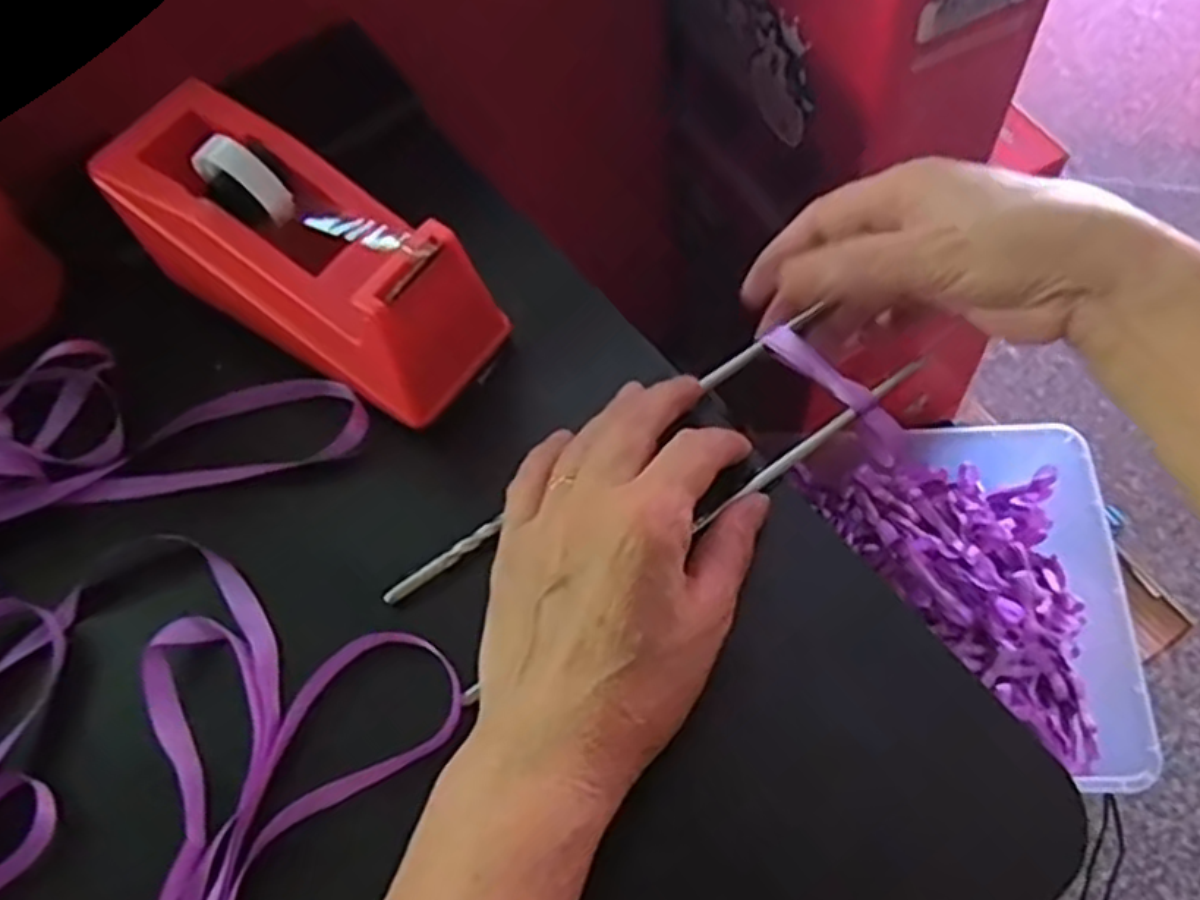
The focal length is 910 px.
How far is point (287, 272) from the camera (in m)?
0.329
